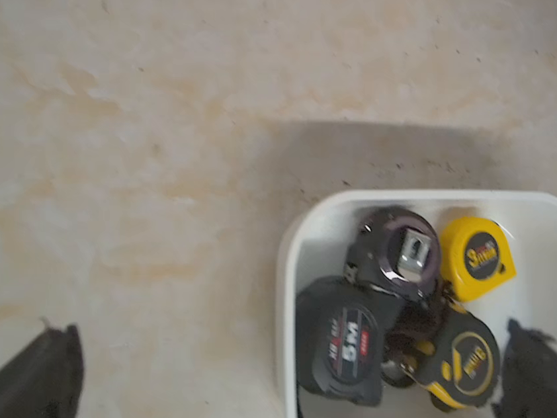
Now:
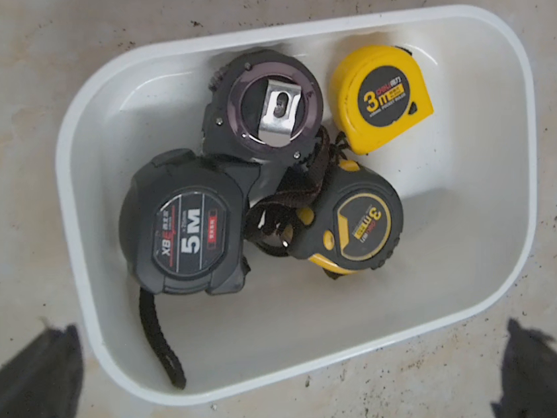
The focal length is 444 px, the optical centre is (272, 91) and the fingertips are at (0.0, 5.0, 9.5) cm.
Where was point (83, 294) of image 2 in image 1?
[288, 377]
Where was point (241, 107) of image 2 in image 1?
[387, 247]
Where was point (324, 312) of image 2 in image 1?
out of view
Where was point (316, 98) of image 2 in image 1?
[437, 249]
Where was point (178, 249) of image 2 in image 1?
[341, 355]
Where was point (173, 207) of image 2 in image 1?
[340, 318]
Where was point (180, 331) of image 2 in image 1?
out of view
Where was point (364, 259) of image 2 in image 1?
[472, 395]
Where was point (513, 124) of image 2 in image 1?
out of view
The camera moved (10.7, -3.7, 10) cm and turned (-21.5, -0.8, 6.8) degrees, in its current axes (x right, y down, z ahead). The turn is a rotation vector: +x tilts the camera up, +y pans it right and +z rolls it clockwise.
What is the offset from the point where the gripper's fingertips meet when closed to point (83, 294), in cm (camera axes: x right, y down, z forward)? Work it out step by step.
Match in image 1: (288, 377)
Lens distortion: small
Without the rotation = (288, 377) rotated by (21.5, 0.8, -6.8) degrees = (311, 177)
Parallax in x = 311 − 83 = 228 px
Pixels from centre = 311 − 272 = 39 px
Depth = (focal length × move right − pixels from centre × move ahead) / parallax = (444 × 10.7 − 39 × 10) / 228 = (4750.8 − 390) / 228 = 4360.8 / 228 = 19.1 cm
Right of the camera ≈ -8.2 cm
Down from the camera ≈ 8.2 cm
Offset = (right, down, depth) − fingertips = (-8.2, 8.2, 19.1) − (0.0, 5.0, 9.5) = (-8.2, 3.2, 9.6) cm
Between the fingers? no
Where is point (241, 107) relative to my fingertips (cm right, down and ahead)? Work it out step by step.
Match in image 1: (387, 247)
Lens distortion: small
Without the rotation = (387, 247) rotated by (21.5, 0.8, -6.8) degrees = (395, 61)
Parallax in x = 395 − 241 = 154 px
Pixels from centre = 395 − 272 = 123 px
Depth = (focal length × move right − pixels from centre × move ahead) / parallax = (444 × 10.7 − 123 × 10) / 154 = (4750.8 − 1230) / 154 = 3520.8 / 154 = 22.9 cm
Right of the camera = (x − centre x) × depth / focal length = (241 − 272) × 22.9 / 444 = -1.6 cm
Down from the camera = (y − centre y) × depth / focal length = (107 − 91) × 22.9 / 444 = 0.8 cm
Offset = (right, down, depth) − fingertips = (-1.6, 0.8, 22.9) − (0.0, 5.0, 9.5) = (-1.6, -4.2, 13.4) cm
Between the fingers? no
